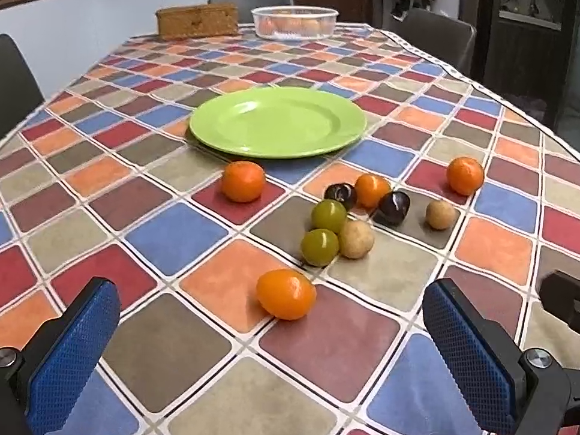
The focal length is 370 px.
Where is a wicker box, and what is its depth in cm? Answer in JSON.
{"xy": [207, 18], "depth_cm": 105.9}
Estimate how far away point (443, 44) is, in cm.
83.3
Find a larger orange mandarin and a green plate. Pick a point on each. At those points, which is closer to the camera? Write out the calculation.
Larger orange mandarin: at (283, 291), depth ~ 21.8 cm
Green plate: at (260, 121), depth ~ 48.4 cm
Compare the depths: 21.8 < 48.4
Answer: larger orange mandarin
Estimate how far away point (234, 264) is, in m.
0.271
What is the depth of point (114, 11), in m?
1.900
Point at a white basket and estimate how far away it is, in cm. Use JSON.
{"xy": [287, 23], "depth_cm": 97.7}
